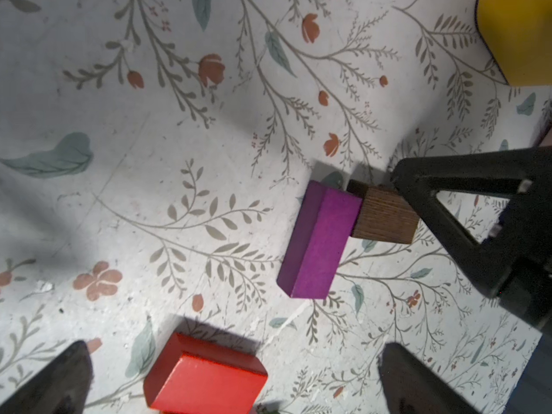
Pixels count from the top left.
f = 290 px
How far does the purple block near (318, 242) lie from the point of view of this shot?
a. 15.8 centimeters
b. 33.5 centimeters
c. 71.0 centimeters
=> a. 15.8 centimeters
Give the depth of the surface at (429, 305) relative to the camera.
a. 70.7 centimeters
b. 28.5 centimeters
c. 44.9 centimeters
d. 18.1 centimeters
=> b. 28.5 centimeters
what's the real distance the purple block near (318, 242) to the surface at (303, 357)
a. 5.5 centimeters
b. 14.6 centimeters
c. 3.3 centimeters
d. 8.9 centimeters
=> d. 8.9 centimeters
What distance separates the surface at (10, 354) from the camera?
a. 10.2 centimeters
b. 30.2 centimeters
c. 17.5 centimeters
d. 5.9 centimeters
=> a. 10.2 centimeters
Estimate the distance that separates the surface at (545, 10) and the surface at (153, 125).
a. 47.7 centimeters
b. 21.8 centimeters
=> b. 21.8 centimeters
